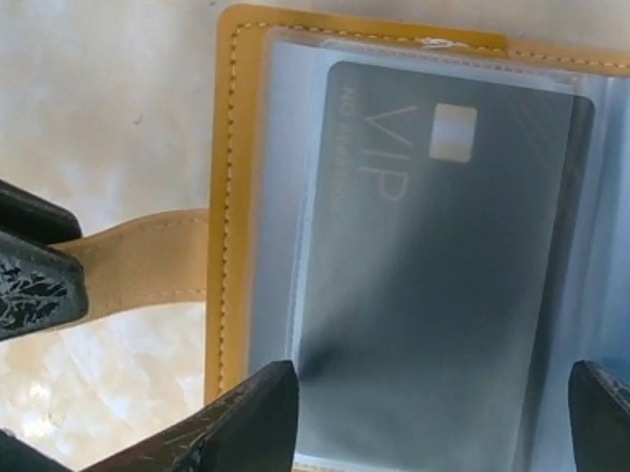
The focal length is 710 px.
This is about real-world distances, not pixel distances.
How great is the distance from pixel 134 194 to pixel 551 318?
4.61 inches

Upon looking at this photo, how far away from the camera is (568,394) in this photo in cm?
14.5

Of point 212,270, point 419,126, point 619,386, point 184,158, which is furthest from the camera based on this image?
point 184,158

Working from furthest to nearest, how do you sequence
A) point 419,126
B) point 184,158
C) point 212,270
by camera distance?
1. point 184,158
2. point 212,270
3. point 419,126

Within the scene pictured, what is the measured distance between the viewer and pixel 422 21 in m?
0.16

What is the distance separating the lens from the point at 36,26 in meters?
0.21

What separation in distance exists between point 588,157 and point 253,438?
8.3 cm

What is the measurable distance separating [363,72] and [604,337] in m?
0.07

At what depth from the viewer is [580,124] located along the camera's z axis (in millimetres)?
133

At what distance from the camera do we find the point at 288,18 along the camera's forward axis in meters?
0.17

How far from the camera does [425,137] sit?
0.464ft

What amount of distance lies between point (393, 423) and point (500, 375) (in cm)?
2.6

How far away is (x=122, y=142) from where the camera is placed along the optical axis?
0.661 ft

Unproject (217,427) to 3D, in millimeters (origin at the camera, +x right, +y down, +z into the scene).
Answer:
(-14, 28, 106)

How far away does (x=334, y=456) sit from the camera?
158 mm

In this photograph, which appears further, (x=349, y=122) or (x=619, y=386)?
(x=349, y=122)

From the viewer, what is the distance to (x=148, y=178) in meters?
0.20

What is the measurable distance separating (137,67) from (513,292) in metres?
0.12

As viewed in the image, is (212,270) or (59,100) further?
(59,100)

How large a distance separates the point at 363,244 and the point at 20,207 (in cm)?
6.3

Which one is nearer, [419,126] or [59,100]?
[419,126]

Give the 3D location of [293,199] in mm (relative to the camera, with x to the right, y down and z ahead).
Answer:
(-4, -8, 159)

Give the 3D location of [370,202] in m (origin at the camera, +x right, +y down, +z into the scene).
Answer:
(0.012, -0.007, 0.147)
